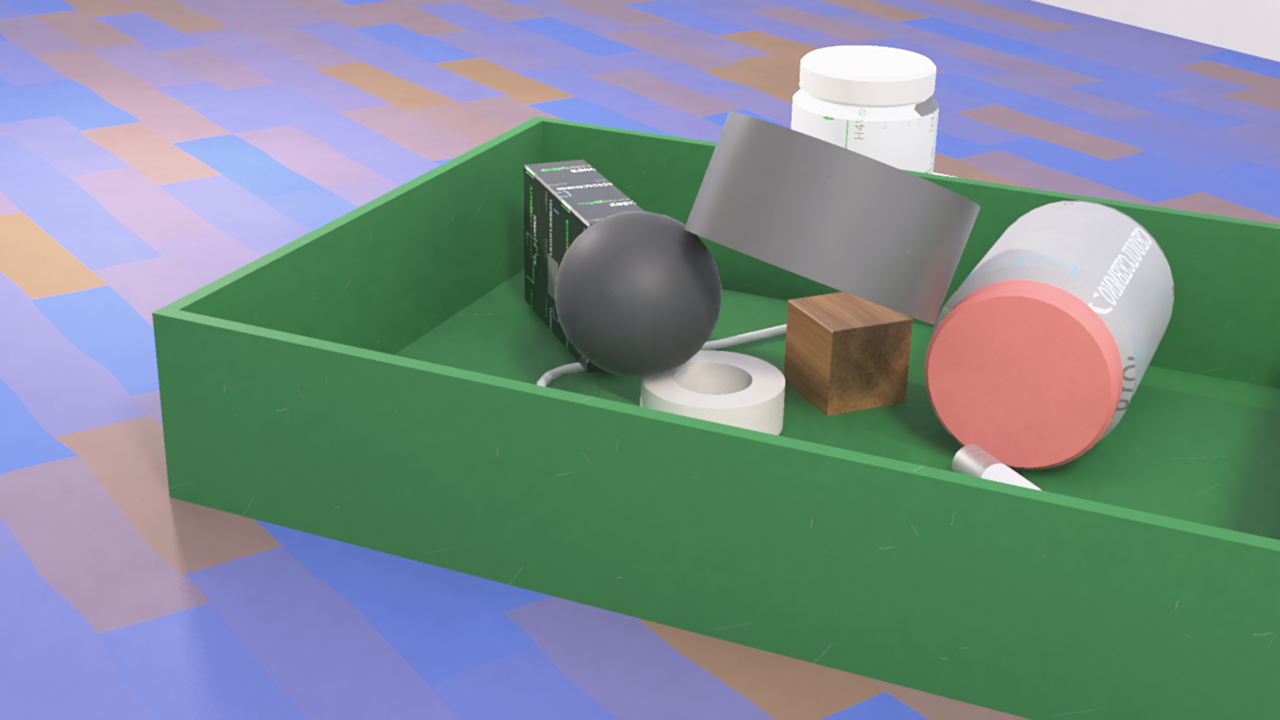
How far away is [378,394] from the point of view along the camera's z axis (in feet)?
2.014

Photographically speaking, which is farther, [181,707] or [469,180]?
[469,180]

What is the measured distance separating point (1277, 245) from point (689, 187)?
0.892 ft

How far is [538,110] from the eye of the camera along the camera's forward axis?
118.6 cm

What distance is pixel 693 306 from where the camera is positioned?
690mm

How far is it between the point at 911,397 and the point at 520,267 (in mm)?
228

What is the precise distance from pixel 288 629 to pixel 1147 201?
0.629 metres

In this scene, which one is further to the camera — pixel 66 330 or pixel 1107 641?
pixel 66 330

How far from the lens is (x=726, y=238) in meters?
0.655

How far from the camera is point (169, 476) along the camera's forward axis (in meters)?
0.670

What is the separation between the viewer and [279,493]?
64.9 cm

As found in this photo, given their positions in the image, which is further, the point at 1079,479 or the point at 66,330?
the point at 66,330

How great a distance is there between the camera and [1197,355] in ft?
2.596

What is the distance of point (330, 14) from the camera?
1440 millimetres

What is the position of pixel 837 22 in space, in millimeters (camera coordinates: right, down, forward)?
(161, -274, 1451)

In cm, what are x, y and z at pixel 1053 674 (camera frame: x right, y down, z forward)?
(12.6, 9.6, 54.2)

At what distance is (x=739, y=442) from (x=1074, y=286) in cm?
18.6
